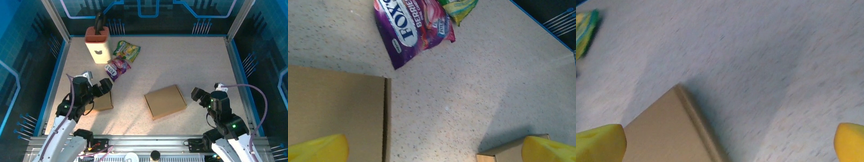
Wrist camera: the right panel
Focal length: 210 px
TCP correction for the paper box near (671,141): left 6.9 centimeters / down 13.6 centimeters
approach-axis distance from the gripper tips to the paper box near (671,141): 11.8 centimeters
